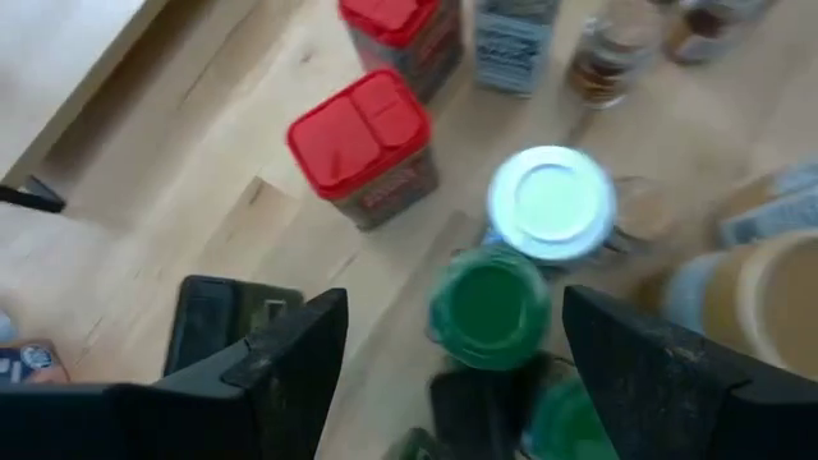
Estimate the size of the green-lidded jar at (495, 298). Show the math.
Physical size ≈ 4.5 cm
Edge pixels: (464, 363), (518, 254)
Apparent size = √((518 − 464)² + (363 − 254)²) = 122 px
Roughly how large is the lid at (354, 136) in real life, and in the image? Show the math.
Physical size ≈ 6.4 cm
Edge pixels: (302, 170), (415, 98)
Apparent size = √((415 − 302)² + (170 − 98)²) = 134 px
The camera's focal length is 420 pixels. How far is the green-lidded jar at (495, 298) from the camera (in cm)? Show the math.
Depth = focal length × physical size ÷ apparent size = 420 × 4.5 ÷ 122 = 15.5 cm
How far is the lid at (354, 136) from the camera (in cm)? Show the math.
Depth = focal length × physical size ÷ apparent size = 420 × 6.4 ÷ 134 = 20.1 cm
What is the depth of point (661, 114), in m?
0.261
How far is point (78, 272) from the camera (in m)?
0.290
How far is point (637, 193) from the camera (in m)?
0.197
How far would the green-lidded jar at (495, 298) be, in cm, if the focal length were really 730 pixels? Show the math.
Depth = focal length × physical size ÷ apparent size = 730 × 4.5 ÷ 122 = 26.9 cm
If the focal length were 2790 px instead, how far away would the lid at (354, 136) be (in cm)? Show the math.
Depth = focal length × physical size ÷ apparent size = 2790 × 6.4 ÷ 134 = 133.3 cm
